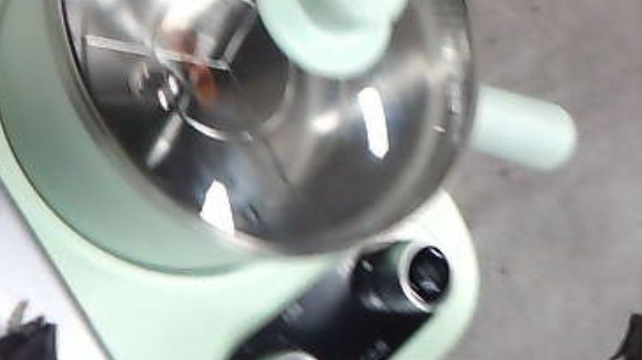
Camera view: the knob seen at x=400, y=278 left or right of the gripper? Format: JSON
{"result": "right"}
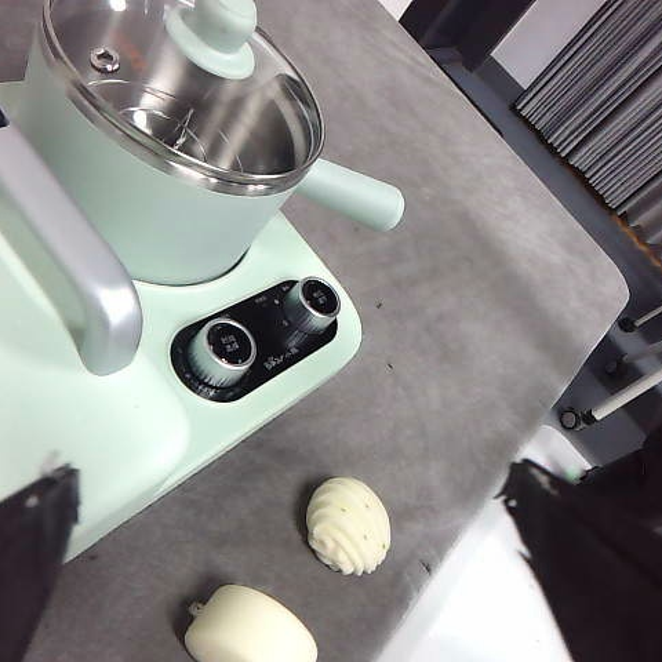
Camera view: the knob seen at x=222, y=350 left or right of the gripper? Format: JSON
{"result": "left"}
